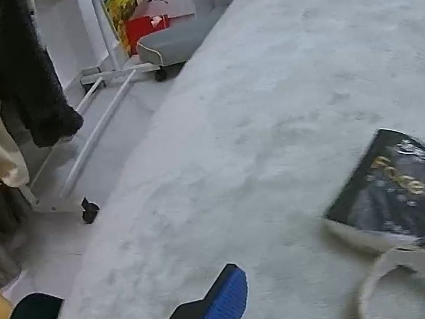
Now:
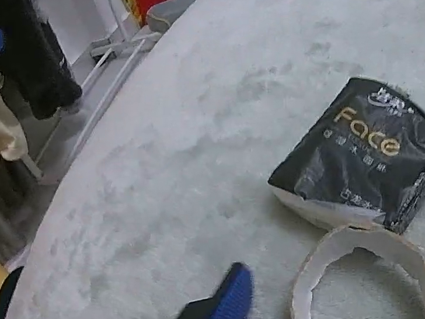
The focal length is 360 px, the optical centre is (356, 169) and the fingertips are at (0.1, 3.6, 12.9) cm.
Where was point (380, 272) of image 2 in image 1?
[415, 282]
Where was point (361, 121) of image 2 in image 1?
[393, 167]
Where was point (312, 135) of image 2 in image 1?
[355, 179]
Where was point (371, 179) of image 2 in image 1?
[406, 212]
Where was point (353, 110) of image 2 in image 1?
[385, 158]
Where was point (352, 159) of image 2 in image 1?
[389, 197]
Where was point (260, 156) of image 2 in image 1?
[306, 195]
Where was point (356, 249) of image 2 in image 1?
[398, 266]
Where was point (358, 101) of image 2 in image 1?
[388, 150]
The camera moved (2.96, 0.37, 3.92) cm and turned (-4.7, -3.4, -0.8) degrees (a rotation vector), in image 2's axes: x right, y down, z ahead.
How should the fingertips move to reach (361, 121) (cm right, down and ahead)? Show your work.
Match in image 1: (393, 167)
Lens distortion: small
With the camera's turn undone = (393, 167) rotated by (4.7, 3.4, 0.8) degrees = (415, 138)
Shift in x = 415 - 361 = 54 px
Pixels from centre = 415 - 356 = 59 px
Depth = (focal length * move right - pixels from centre * move ahead) / shift = (360 * 2.96 - 59 * 3.92) / 54 = (1065.6 - 231.28) / 54 = 834.32 / 54 = 15.5 cm
Right of the camera = (x - centre x) * depth / focal length = (361 - 356) * 15.5 / 360 = 0.2 cm
Down from the camera = (y - centre y) * depth / focal length = (121 - 169) * 15.5 / 360 = -2.1 cm
From the fingertips = (right, down, depth) - fingertips = (0.2, -2.1, 15.5) - (0.1, 3.6, 12.9) = (0.1, -5.7, 2.6) cm
Would closing now pinch that exact spot? no
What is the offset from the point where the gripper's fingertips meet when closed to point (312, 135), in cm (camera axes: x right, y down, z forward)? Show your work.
Match in image 1: (355, 179)
Lens distortion: small
With the camera's turn undone = (355, 179) rotated by (4.7, 3.4, 0.8) degrees = (376, 150)
Shift in x = 376 - 312 = 64 px
Pixels from centre = 376 - 356 = 20 px
Depth = (focal length * move right - pixels from centre * move ahead) / shift = (360 * 2.96 - 20 * 3.92) / 64 = (1065.6 - 78.4) / 64 = 987.2 / 64 = 15.4 cm
Right of the camera = (x - centre x) * depth / focal length = (312 - 356) * 15.4 / 360 = -1.9 cm
Down from the camera = (y - centre y) * depth / focal length = (135 - 169) * 15.4 / 360 = -1.5 cm
From the fingertips = (right, down, depth) - fingertips = (-1.9, -1.5, 15.4) - (0.1, 3.6, 12.9) = (-2.0, -5.1, 2.5) cm
Would closing now pinch that exact spot? no
